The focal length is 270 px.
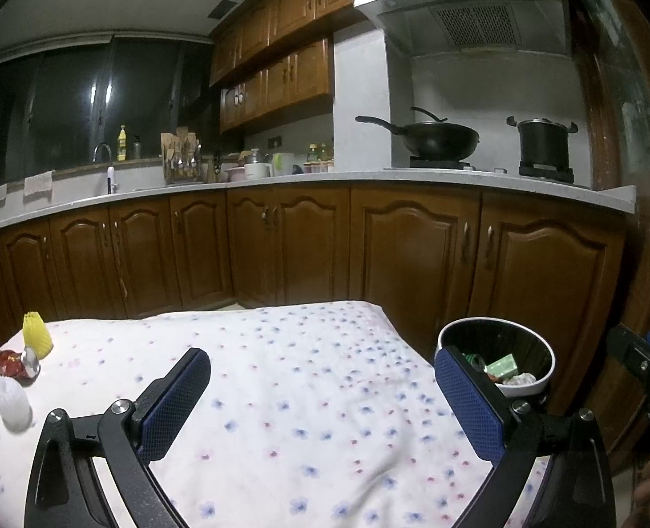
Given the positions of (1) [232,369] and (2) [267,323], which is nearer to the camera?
(1) [232,369]

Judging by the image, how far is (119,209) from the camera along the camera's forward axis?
107.5 cm

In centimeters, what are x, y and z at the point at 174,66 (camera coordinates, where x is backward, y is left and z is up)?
(-159.0, 124.8, 166.8)

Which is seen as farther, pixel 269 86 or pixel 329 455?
pixel 269 86

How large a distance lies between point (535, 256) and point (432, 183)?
36.2 cm

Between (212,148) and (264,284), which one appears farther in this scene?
(212,148)

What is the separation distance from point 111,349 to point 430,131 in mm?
1077

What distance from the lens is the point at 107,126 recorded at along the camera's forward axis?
1.329 meters

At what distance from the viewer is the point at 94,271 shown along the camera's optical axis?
1016mm

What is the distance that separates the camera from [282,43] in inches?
49.12

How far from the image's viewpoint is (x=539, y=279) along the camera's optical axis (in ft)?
1.856

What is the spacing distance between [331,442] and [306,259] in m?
0.950

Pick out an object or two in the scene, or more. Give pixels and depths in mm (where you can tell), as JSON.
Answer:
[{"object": "white ribbed paper cup", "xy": [12, 404]}, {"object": "black wok", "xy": [438, 139], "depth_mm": 846}, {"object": "flowered cloth", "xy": [316, 405], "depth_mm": 290}, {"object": "yellow ribbed paper cup", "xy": [36, 342]}, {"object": "pot", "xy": [543, 145]}, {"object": "white-rimmed trash bin", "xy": [534, 384], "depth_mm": 245}]

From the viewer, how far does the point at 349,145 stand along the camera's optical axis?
1.252 metres

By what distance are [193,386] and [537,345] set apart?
0.485 metres

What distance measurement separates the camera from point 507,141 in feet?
3.132

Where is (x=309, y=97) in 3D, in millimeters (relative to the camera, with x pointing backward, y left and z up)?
(-1310, 82, 914)

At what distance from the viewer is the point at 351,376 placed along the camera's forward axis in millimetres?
342
